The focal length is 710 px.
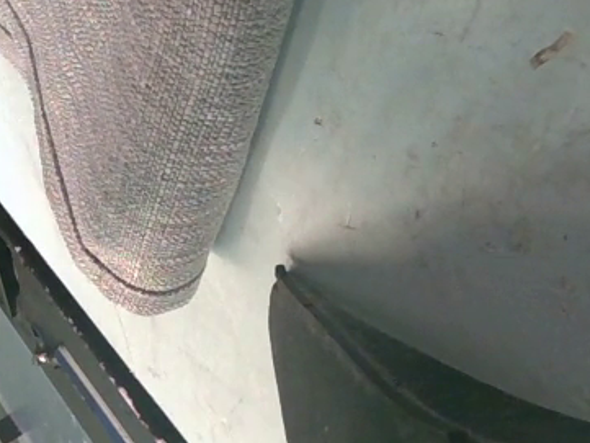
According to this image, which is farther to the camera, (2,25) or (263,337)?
(2,25)

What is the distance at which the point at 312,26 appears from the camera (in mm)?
109

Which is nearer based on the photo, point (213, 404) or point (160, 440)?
point (213, 404)

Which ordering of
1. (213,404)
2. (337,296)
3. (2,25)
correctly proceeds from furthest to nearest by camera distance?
(213,404)
(2,25)
(337,296)

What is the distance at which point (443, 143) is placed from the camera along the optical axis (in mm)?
103

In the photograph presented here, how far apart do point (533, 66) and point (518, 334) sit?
0.042 m

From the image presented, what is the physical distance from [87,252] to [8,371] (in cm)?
48.7

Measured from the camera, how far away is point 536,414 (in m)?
0.085

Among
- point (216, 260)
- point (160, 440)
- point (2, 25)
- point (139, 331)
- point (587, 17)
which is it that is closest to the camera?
point (587, 17)

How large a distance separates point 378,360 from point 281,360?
1.86 inches

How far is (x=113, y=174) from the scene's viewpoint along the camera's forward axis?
5.51 inches

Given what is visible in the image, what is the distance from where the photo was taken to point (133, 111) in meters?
0.127

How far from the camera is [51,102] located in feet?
0.516

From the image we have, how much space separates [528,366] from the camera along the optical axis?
113mm

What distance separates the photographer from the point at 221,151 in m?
0.127

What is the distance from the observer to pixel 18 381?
56.5cm

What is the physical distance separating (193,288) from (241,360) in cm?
3.8

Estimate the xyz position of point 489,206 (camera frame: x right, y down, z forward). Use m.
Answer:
(0.025, -0.002, 0.103)

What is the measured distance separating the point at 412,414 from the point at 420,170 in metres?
0.039

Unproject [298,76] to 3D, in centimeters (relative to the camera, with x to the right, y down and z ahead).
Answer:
(0.0, -2.4, 11.8)

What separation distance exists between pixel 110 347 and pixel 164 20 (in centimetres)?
21.7

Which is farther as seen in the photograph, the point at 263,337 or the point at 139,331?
the point at 139,331

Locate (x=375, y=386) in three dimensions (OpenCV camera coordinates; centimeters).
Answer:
(0.9, 2.0, 9.2)
